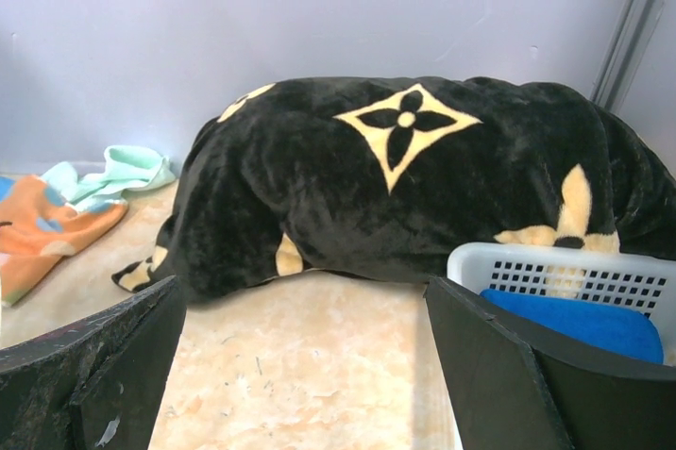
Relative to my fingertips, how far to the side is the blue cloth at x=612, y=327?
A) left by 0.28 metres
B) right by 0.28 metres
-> B
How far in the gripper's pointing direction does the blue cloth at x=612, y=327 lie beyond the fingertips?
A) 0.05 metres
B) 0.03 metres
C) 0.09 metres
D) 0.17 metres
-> C
